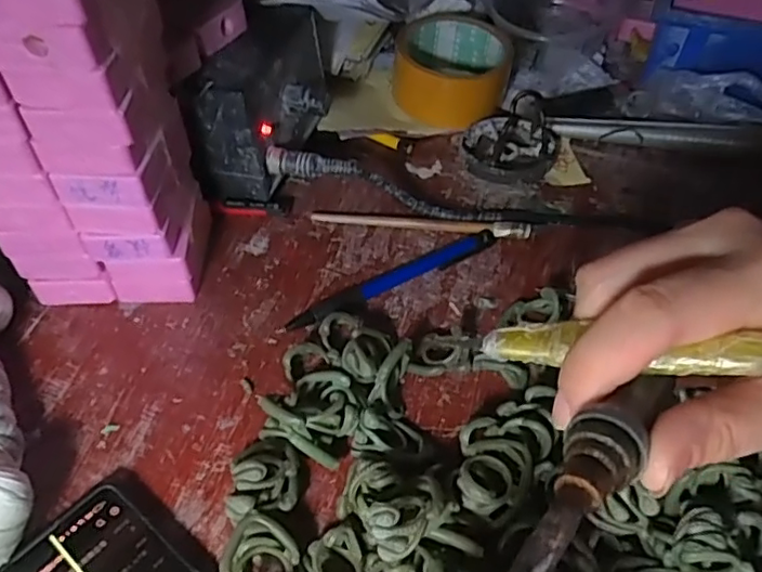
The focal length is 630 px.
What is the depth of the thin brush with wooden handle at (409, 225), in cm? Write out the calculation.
Edge pixels: (308, 216), (531, 231)
True span parallel to the image plane ≈ 14.4 cm
Span in pixels = √((531 − 308)² + (231 − 216)²) = 224 px
Distance from the camera = focal length × true span ÷ span in pixels = 630 × 14.4 ÷ 224 = 40.5 cm
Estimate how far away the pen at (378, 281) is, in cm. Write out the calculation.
Edge pixels: (285, 325), (493, 236)
True span parallel to the image plane ≈ 13.5 cm
Span in pixels = √((493 − 285)² + (325 − 236)²) = 226 px
Distance from the camera = focal length × true span ÷ span in pixels = 630 × 13.5 ÷ 226 = 37.6 cm
